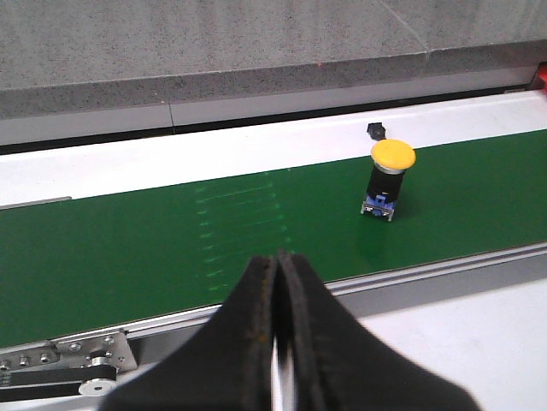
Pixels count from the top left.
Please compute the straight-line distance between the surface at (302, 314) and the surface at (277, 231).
approx 31.2 cm
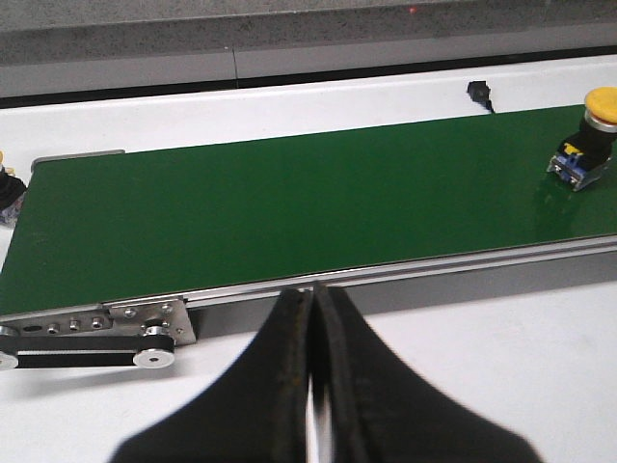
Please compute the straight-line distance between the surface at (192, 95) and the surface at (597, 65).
approx 52.5 cm
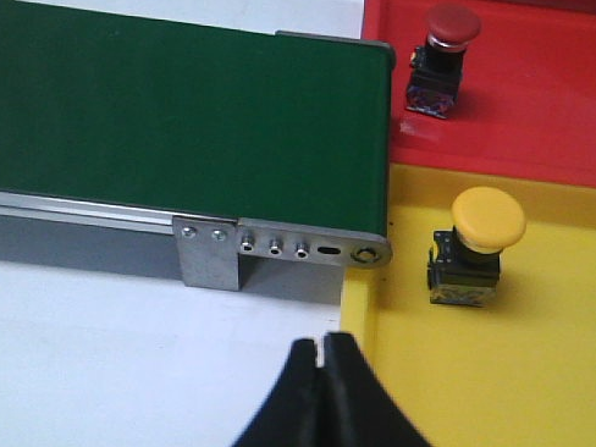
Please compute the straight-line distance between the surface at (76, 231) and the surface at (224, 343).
approx 12.2 cm
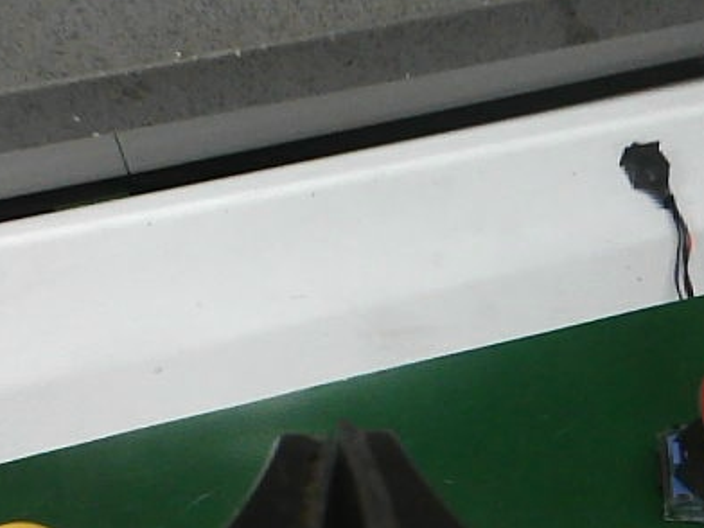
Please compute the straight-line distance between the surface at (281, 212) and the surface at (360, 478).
approx 40.9 cm
